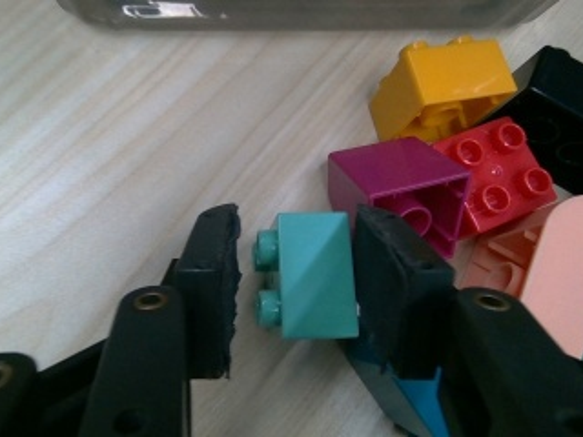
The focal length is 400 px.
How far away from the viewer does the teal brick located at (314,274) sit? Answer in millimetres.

Approximately 94 millimetres.

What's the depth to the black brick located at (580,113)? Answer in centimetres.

About 12.8 centimetres from the camera.

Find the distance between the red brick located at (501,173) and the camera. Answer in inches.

I'd say 5.2 inches.

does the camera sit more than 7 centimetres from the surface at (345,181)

yes

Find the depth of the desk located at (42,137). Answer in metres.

Around 0.128 metres.

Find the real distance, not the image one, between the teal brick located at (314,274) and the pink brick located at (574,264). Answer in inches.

Around 2.9 inches.

